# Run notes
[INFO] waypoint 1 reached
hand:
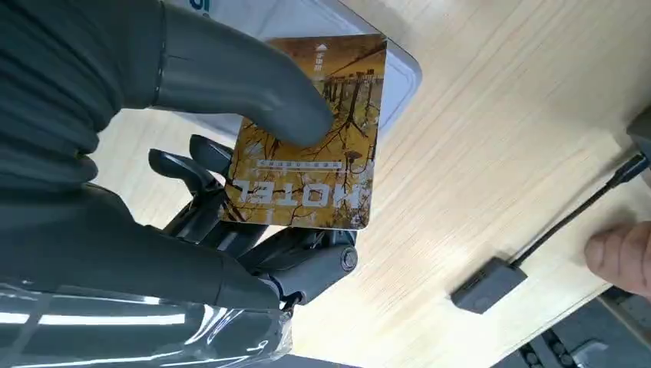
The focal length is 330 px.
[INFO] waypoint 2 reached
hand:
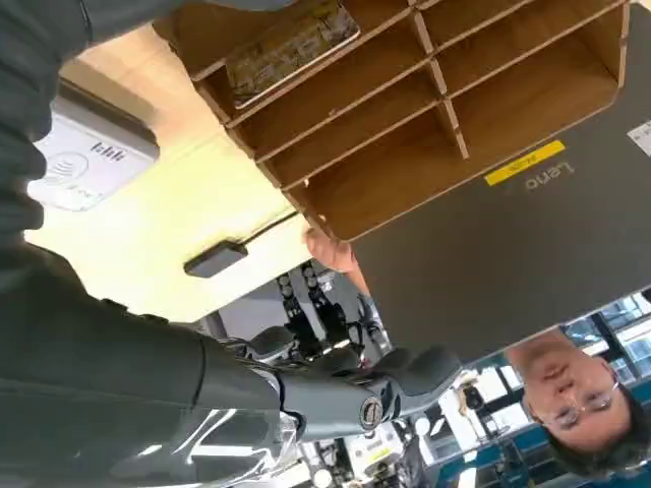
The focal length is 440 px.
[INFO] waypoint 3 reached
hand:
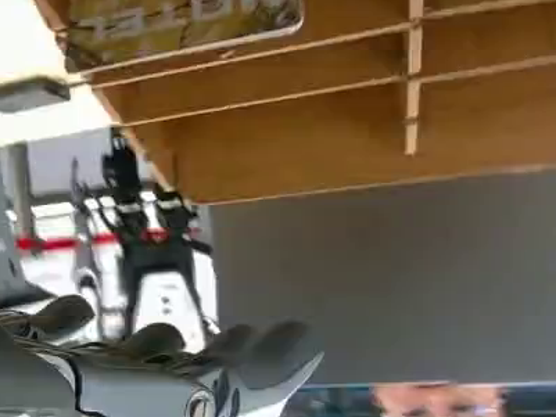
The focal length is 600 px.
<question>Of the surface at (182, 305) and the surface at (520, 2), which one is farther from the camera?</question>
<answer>The surface at (182, 305) is further.</answer>
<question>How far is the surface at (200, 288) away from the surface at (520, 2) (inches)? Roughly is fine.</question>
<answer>My estimate is 91 inches.</answer>
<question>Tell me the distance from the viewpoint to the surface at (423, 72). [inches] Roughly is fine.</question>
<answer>It's 8 inches away.</answer>
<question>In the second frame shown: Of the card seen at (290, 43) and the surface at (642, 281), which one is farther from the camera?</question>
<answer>I think the surface at (642, 281).</answer>
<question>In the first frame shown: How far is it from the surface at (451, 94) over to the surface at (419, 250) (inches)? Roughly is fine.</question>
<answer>About 6 inches, straight-line.</answer>
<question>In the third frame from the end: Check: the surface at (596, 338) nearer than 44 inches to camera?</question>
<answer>nope</answer>
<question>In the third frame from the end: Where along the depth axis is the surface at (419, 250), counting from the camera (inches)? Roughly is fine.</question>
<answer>Maybe 12 inches.</answer>
